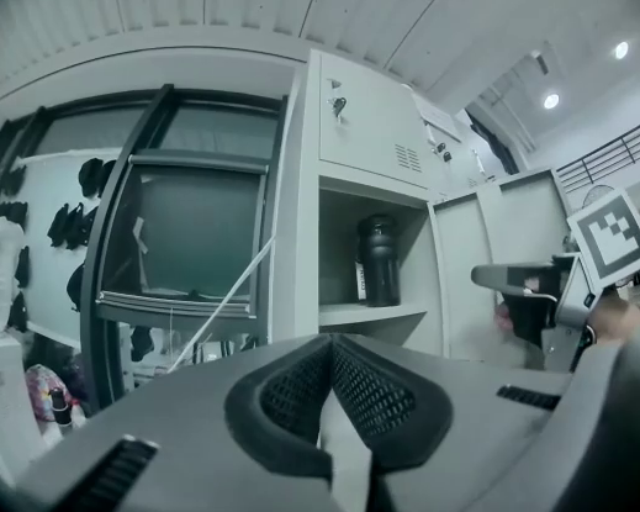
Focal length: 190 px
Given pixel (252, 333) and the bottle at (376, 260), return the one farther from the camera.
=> pixel (252, 333)
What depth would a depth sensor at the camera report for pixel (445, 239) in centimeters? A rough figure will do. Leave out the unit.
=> 34
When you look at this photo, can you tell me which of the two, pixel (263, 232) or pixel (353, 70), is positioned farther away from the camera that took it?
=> pixel (263, 232)
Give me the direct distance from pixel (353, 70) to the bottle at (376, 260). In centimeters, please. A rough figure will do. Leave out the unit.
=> 56
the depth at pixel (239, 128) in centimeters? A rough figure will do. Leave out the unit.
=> 123
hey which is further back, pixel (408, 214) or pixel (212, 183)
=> pixel (212, 183)
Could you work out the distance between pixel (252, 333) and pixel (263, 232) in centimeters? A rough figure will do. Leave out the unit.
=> 55
